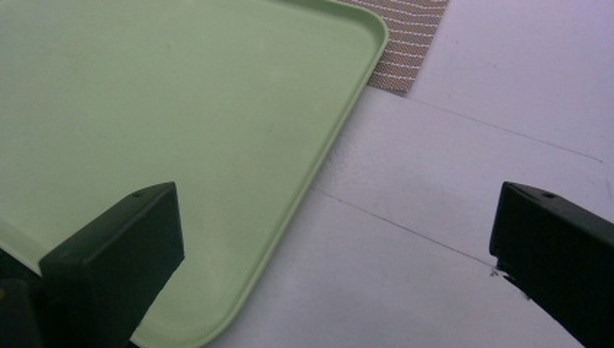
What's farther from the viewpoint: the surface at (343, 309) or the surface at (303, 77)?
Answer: The surface at (303, 77).
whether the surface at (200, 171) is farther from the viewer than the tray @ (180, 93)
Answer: Nope.
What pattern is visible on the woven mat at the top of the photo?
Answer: The mat has thin, light stripes on a brownish background.
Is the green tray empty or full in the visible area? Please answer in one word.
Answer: Empty
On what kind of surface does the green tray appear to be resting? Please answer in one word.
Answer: Table
